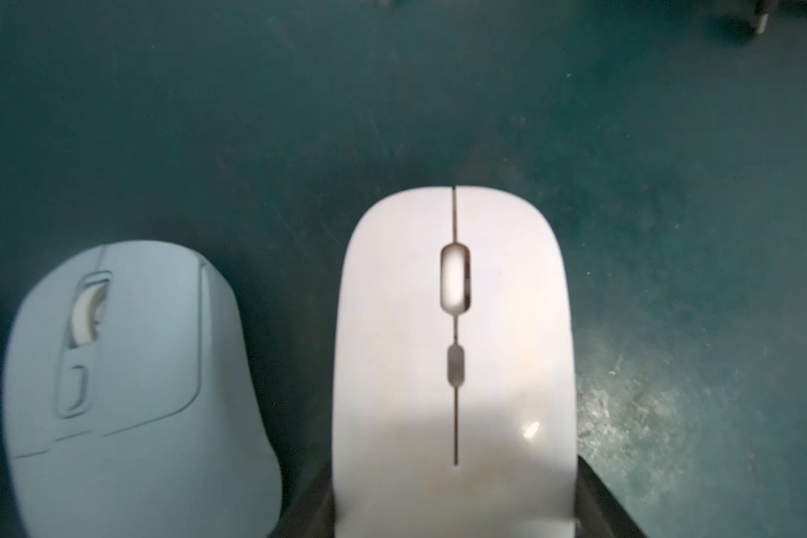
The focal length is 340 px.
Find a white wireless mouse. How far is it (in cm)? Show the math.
Position in the image: (455, 387)
Opposite edges: (333, 391), (575, 391)
Apparent size = 575 − 333 = 242 px
Physical size ≈ 5.5 cm
Distance from the camera = focal length × physical size ÷ apparent size = 340 × 5.5 ÷ 242 = 7.7 cm
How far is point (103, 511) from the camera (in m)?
0.085
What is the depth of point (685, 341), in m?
0.133
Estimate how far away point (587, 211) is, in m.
0.133
